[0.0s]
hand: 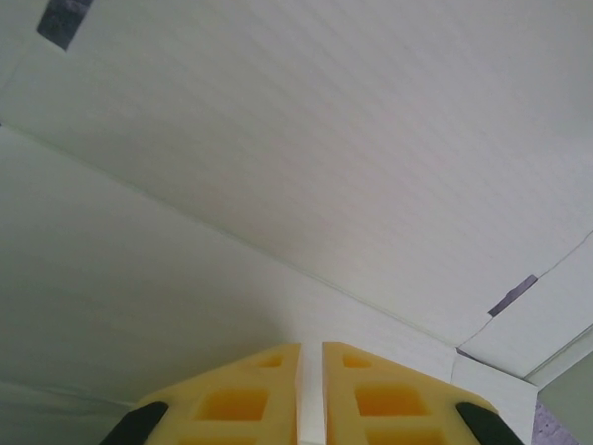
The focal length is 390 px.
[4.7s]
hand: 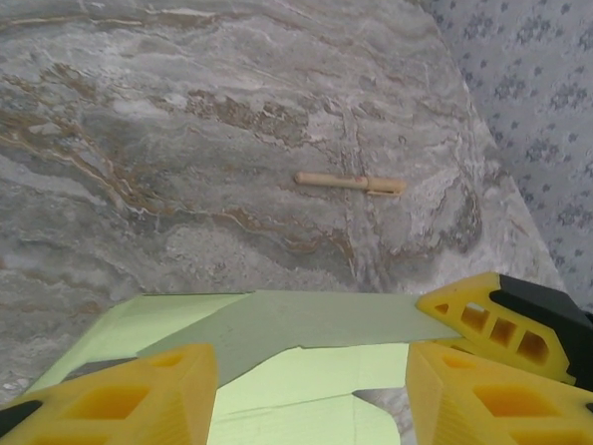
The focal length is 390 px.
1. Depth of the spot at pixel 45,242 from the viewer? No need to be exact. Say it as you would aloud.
twenty-three centimetres
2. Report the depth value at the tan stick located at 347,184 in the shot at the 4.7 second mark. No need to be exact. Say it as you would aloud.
thirty-seven centimetres
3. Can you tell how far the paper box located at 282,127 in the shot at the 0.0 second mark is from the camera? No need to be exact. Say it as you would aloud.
nine centimetres
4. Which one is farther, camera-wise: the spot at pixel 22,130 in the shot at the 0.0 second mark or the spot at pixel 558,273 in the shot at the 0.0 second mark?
the spot at pixel 558,273 in the shot at the 0.0 second mark
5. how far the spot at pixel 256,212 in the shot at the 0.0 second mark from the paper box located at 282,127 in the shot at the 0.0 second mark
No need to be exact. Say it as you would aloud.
two centimetres
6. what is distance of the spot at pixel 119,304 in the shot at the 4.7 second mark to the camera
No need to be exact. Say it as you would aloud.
twenty-four centimetres
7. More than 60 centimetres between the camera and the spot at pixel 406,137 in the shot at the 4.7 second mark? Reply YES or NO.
NO
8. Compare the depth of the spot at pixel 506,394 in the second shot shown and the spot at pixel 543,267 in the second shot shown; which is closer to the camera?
the spot at pixel 506,394 in the second shot shown
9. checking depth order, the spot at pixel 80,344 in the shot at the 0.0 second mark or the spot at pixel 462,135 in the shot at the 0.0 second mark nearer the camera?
the spot at pixel 80,344 in the shot at the 0.0 second mark
